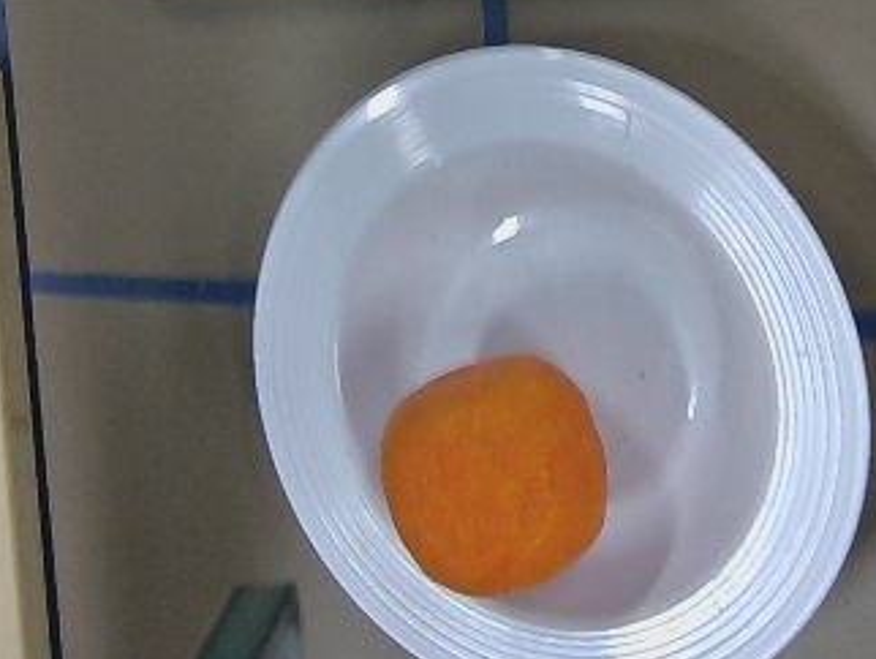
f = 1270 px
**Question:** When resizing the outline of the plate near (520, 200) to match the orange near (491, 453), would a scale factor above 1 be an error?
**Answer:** Yes

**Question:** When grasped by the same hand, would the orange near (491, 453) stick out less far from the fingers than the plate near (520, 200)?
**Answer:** Yes

